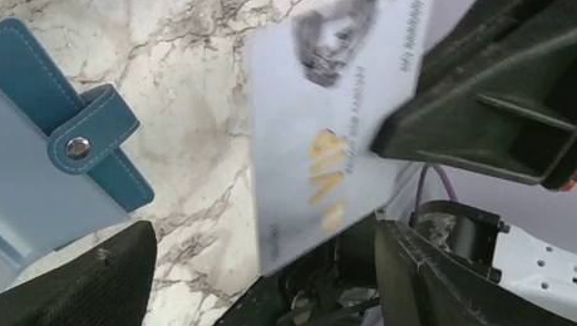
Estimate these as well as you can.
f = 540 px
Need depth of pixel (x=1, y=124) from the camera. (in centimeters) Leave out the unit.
23.9
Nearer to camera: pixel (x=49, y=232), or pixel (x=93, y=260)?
pixel (x=93, y=260)
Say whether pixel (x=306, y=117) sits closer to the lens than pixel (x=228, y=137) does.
Yes.
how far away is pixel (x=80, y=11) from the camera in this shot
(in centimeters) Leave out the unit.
29.7
